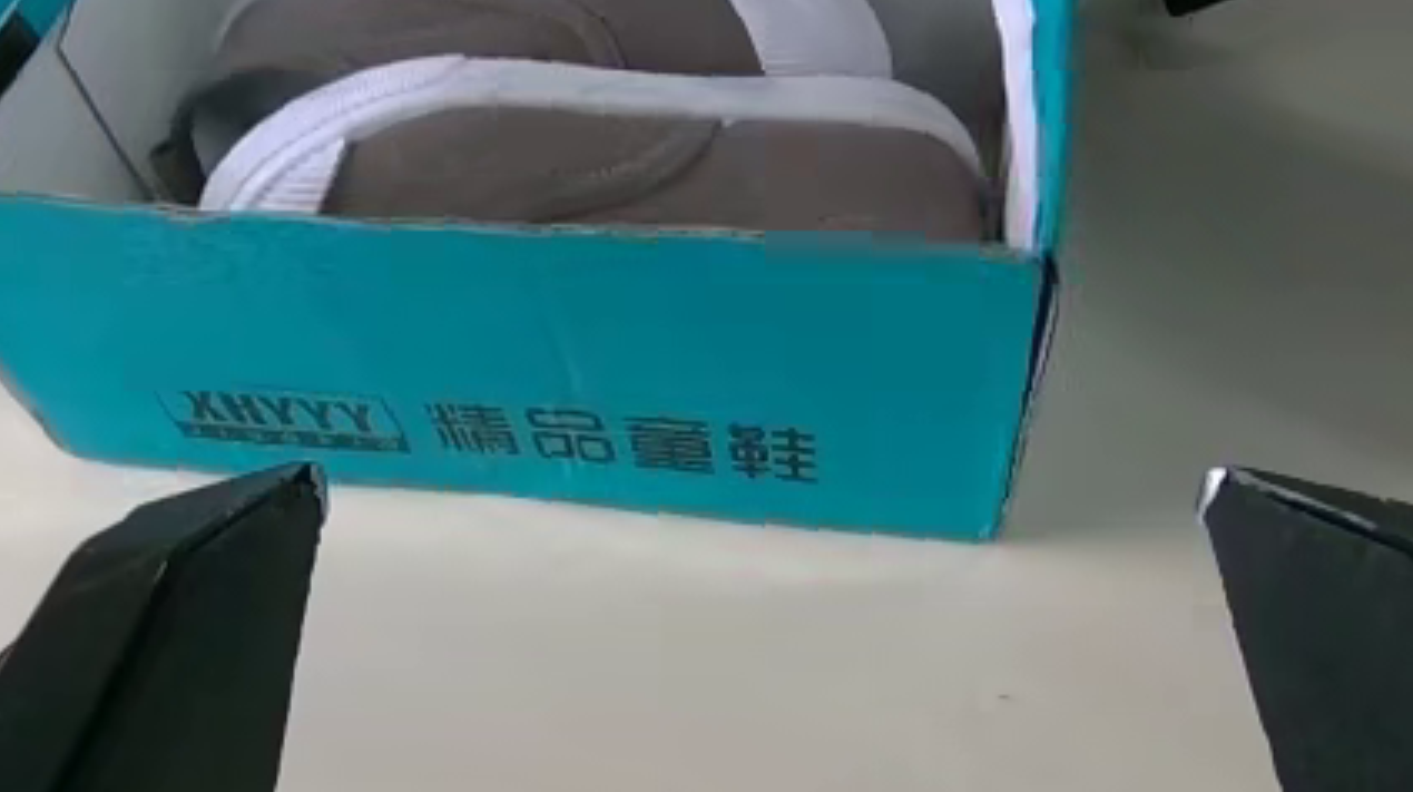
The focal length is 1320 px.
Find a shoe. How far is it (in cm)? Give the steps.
Location: (415, 142)
Endpoints: (251, 132), (979, 160)
Span in pixels = sqrt((979 - 251)^2 + (160 - 132)^2) = 729 px
Physical span ≈ 14.6 cm
Distance = focal length * physical span / span in pixels = 1320 * 14.6 / 729 = 26.4 cm
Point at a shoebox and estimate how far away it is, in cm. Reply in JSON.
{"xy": [826, 379], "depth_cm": 23.6}
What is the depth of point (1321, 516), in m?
0.09
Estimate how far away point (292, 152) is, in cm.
26.3
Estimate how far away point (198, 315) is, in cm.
25.3
